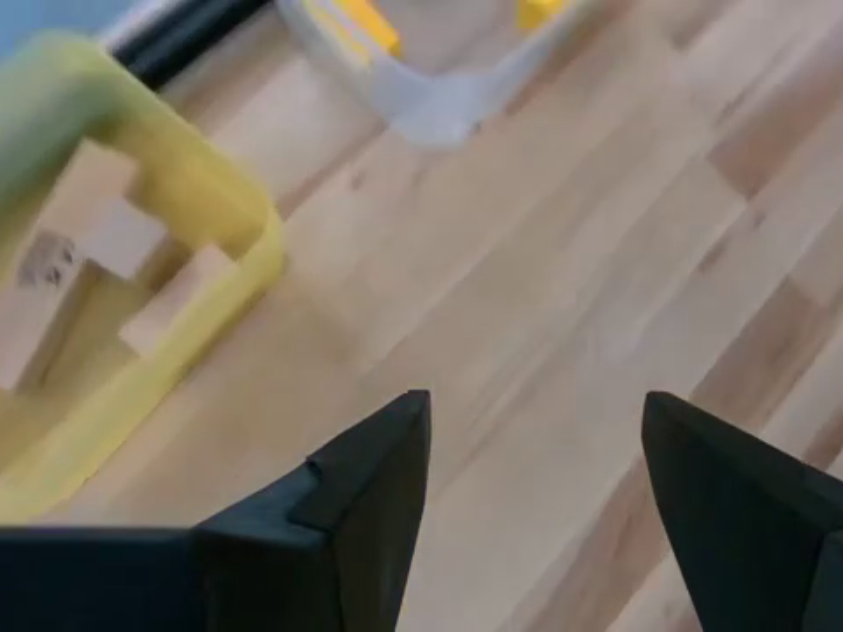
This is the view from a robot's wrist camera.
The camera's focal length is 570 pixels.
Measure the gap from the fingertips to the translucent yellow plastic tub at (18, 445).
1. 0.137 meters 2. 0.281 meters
2
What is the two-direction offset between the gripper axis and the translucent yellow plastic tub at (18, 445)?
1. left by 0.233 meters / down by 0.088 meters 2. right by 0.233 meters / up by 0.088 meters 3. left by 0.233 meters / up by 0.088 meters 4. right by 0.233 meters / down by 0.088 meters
1
